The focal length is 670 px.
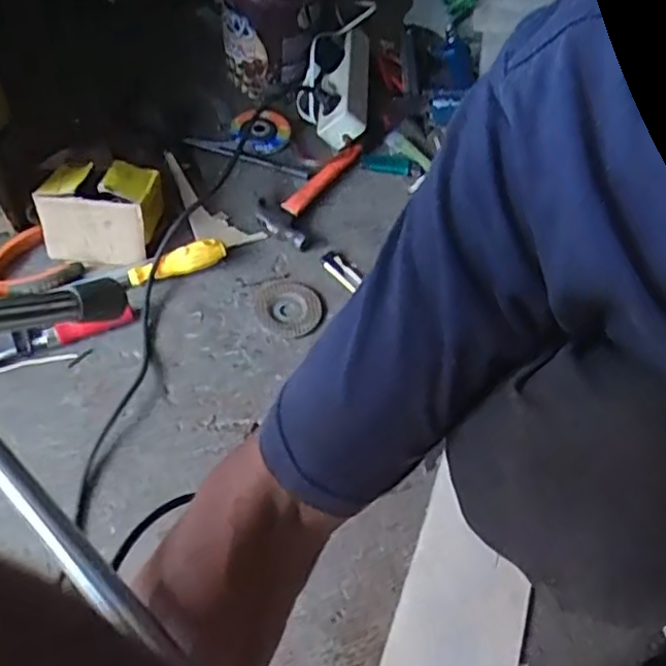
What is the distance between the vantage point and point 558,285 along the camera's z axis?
0.249 meters

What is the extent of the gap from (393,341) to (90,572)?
0.170m

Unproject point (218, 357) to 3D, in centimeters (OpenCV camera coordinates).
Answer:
(-12.1, 2.5, 70.8)

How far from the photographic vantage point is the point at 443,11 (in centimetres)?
110.3

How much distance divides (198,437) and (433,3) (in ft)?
2.761

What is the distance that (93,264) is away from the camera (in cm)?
76.4

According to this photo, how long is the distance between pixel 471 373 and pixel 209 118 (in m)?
0.799

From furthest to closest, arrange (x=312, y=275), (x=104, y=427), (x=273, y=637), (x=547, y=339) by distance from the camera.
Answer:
(x=312, y=275)
(x=104, y=427)
(x=273, y=637)
(x=547, y=339)

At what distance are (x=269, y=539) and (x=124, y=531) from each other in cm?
32.0

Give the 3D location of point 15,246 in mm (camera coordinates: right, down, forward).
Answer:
(-353, -96, 751)

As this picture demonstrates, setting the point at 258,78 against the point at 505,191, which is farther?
the point at 258,78

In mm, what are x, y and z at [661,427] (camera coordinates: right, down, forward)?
(121, 35, 248)

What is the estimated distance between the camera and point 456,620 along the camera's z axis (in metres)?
0.568

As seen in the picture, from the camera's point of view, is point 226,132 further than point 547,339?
Yes

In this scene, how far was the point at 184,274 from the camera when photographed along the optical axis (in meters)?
0.765

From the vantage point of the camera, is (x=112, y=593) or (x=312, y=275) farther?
(x=312, y=275)

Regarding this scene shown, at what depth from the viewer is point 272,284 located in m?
0.775

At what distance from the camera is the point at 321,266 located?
78.7 centimetres

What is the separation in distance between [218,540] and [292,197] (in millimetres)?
580

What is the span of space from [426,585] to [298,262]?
388mm

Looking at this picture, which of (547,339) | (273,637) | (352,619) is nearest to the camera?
(547,339)

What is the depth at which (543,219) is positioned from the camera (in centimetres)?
24.0

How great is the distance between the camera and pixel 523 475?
26.2 centimetres
